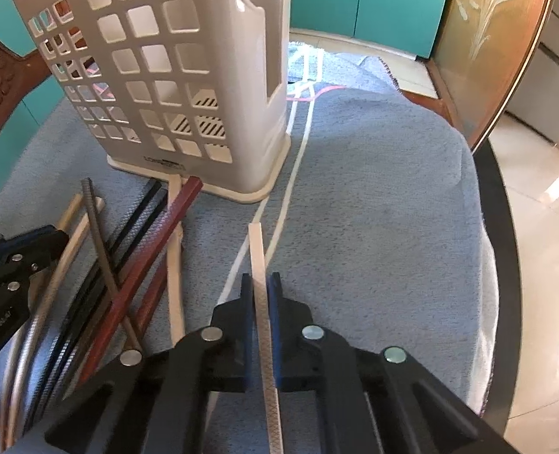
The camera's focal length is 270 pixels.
Which is closest to the camera between the surface at <161, 274> and the surface at <418, 34>? -> surface at <161, 274>
dist the surface at <237, 318> to the surface at <111, 173>? In centimeters, please. A rough figure will do. -> 14
When you look at this photo, can you tell me which of the two, the surface at <111, 173> or the surface at <237, 318>, is positioned farther away from the camera that took it? -> surface at <111, 173>
Is it the case that the surface at <247, 441> is closer to the camera than the surface at <441, 88>? True or false? -> True.
